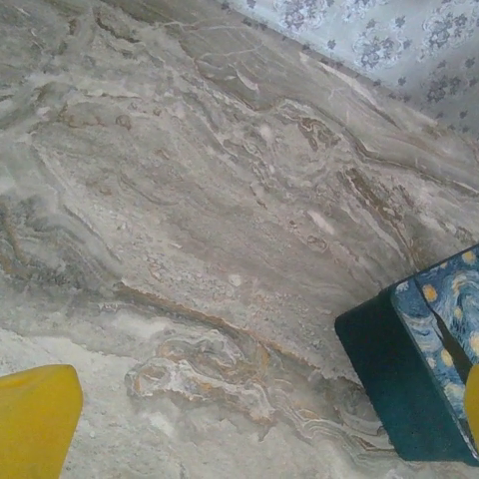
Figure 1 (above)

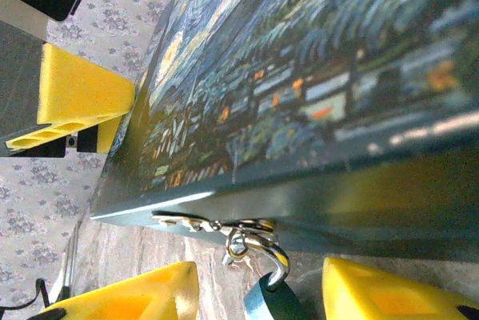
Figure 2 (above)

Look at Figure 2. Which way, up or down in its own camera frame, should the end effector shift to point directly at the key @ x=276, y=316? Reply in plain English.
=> Down, in its own frame.
